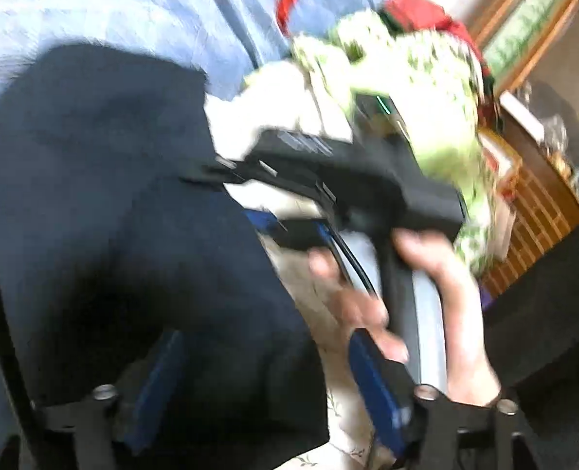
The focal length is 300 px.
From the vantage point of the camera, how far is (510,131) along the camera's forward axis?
3.424 feet

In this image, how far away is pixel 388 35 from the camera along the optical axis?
0.58 metres

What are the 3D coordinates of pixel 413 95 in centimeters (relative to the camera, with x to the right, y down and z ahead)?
(24.1, -27.0, 50.4)

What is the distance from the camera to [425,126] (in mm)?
498

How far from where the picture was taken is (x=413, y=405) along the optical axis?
0.07m

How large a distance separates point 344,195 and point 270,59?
15.48 inches

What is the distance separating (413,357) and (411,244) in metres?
0.06

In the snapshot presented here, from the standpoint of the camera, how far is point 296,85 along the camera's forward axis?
0.46 m

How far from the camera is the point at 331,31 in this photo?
1.669 ft

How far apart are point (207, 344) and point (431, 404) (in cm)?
12.6

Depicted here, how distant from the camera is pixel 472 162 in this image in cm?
53.5

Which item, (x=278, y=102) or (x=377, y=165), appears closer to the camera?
(x=377, y=165)

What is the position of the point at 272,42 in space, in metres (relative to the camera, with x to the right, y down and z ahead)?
(-0.022, -0.317, 0.424)

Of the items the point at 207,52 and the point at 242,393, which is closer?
the point at 242,393

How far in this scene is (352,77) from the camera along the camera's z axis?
1.413 ft

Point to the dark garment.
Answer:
(117, 244)

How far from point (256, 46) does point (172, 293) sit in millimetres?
410

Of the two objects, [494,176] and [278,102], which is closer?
[278,102]
